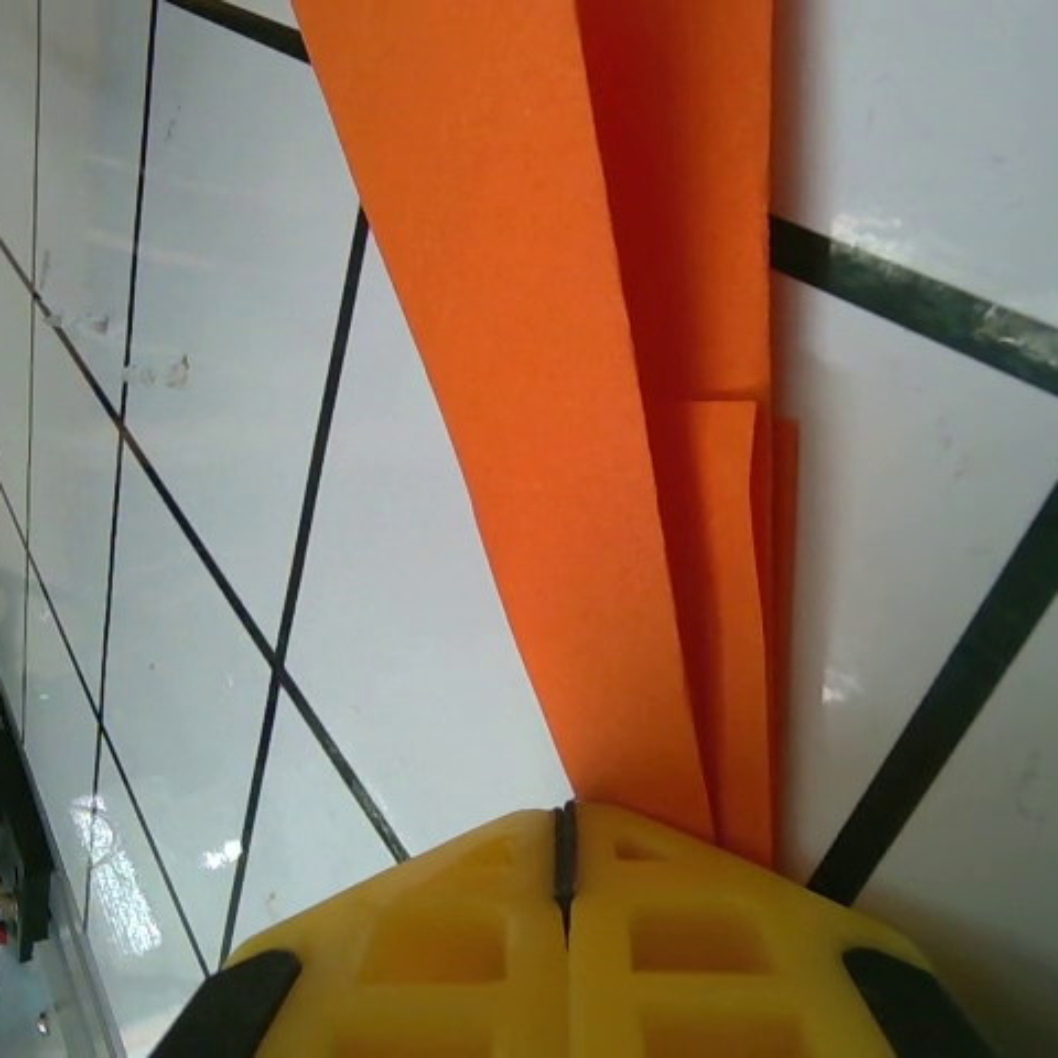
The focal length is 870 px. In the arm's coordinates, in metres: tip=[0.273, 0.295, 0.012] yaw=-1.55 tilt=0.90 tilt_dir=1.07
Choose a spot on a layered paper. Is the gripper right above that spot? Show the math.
Layered paper: pixel (563, 397)
Going straight down, the gripper lands at: (610, 843)
Error right in the image ≈ 0.000 m
Error up in the image ≈ 0.049 m
Image right, in the arm's axes = (cos(yaw), sin(yaw)) = (cos(-1.55), sin(-1.55)) = (0.021, -1.000)
Image up, in the arm's axes = (-sin(yaw), cos(yaw)) = (1.000, 0.021)
Move = error right * image right + error up * image up = 0.000 * (0.021, -1.000) + 0.049 * (1.000, 0.021) = (0.049, 0.001) m
Target = tip + move = (0.273, 0.295) + (0.049, 0.001) = (0.322, 0.296) m
Length of the move = sqrt(0.049^2 + 0.001^2) = 0.049 m
Lined up (within 0.02 m)? 0.049 >= 0.02, so no
